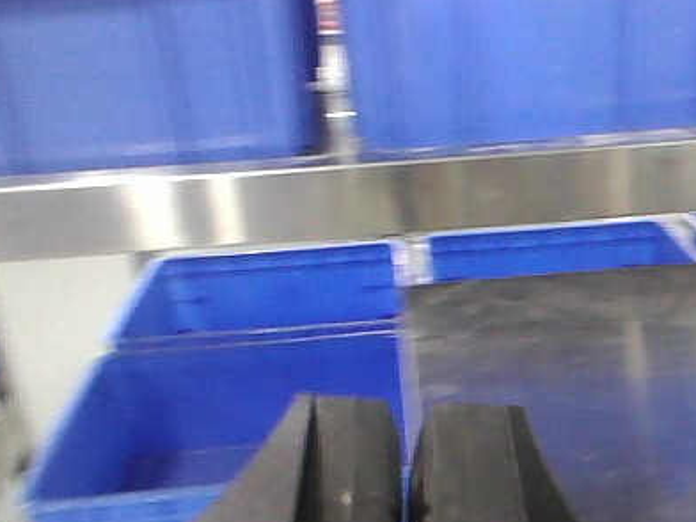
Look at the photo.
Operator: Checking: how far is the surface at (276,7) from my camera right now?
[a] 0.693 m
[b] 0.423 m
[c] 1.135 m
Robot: [a]
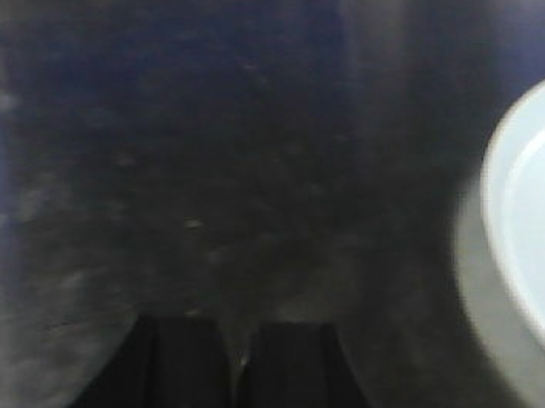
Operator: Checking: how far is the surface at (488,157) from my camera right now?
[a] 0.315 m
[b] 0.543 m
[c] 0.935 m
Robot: [a]
